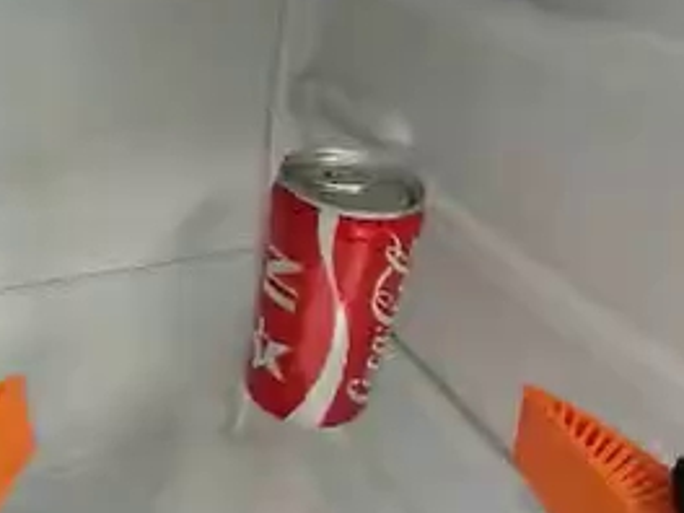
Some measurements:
What does the red cylindrical metal can at x=348, y=208 measure across?
(A) 17.3 centimetres (B) 9.4 centimetres (C) 5.1 centimetres (D) 31.8 centimetres

C

What size is the red cylindrical metal can at x=348, y=208 along its longest edge?
(A) 10.7 centimetres (B) 5.1 centimetres (C) 1.1 centimetres (D) 2.4 centimetres

A

camera to the red cylindrical metal can at x=348, y=208 distance pls
(A) 4.5 centimetres (B) 7.5 centimetres (C) 20.5 centimetres (D) 12.4 centimetres

C

